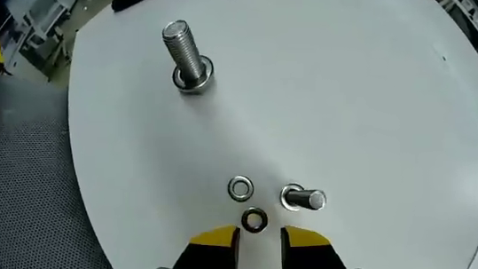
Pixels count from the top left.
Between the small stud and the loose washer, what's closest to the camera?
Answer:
the small stud
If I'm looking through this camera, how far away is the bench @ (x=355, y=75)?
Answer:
around 6.3 inches
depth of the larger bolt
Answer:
around 4.5 inches
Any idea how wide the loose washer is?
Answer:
around 0.7 inches
